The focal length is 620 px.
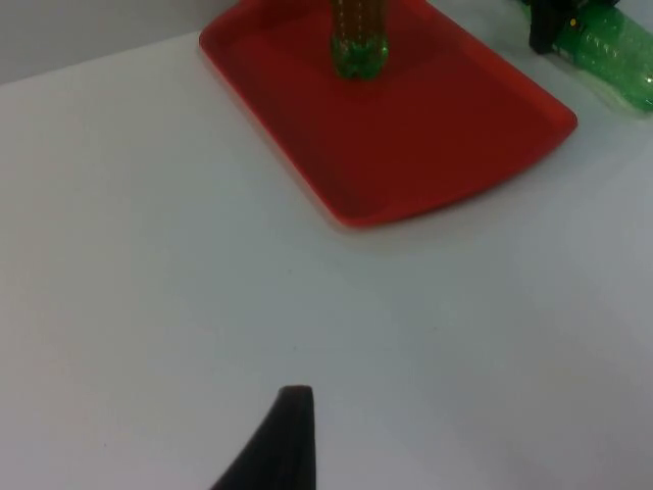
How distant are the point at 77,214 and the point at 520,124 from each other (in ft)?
1.362

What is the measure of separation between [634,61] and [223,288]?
432 millimetres

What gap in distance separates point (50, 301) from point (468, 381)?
1.057 ft

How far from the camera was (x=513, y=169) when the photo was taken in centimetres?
54.3

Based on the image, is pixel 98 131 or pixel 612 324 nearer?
pixel 612 324

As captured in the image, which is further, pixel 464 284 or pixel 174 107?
pixel 174 107

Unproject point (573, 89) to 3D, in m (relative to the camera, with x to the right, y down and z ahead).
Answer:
(0.245, -0.168, 0.637)

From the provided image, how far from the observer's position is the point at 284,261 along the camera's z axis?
50.7cm

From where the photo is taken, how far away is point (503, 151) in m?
0.576

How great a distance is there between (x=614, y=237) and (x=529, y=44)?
0.277 metres

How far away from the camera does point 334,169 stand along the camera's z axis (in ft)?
1.866

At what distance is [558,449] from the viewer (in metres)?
0.401

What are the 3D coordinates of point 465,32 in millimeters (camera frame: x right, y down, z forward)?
(146, -241, 679)

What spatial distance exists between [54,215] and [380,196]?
0.284m

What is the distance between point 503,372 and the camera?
43.7 centimetres

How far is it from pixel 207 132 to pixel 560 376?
1.282 feet

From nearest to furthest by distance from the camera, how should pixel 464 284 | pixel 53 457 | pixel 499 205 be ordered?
pixel 53 457, pixel 464 284, pixel 499 205

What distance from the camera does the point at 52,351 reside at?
46.1 cm

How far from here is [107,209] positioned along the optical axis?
552mm

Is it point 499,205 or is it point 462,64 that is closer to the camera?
point 499,205

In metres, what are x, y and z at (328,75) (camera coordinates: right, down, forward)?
(-0.003, -0.191, 0.662)

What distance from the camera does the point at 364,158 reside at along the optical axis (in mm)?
577

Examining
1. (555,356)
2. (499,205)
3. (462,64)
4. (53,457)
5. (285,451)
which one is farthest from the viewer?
(462,64)
